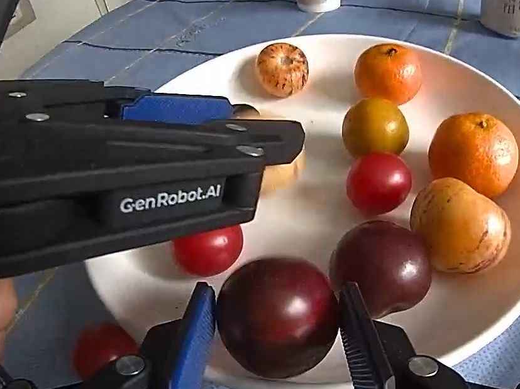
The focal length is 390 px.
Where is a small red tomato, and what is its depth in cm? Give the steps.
Location: (378, 182)
Edges: (348, 197), (407, 167)
Size in the image = √((407 − 348)² + (197 − 167)²) = 66 px
Physical size ≈ 3.1 cm
Depth = focal length × physical size ÷ size in the image = 390 × 3.1 ÷ 66 = 18.3 cm
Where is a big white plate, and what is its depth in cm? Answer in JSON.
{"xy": [302, 219], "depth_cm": 19.6}
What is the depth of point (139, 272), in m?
0.17
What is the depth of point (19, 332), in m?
0.18
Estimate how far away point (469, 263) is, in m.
0.14
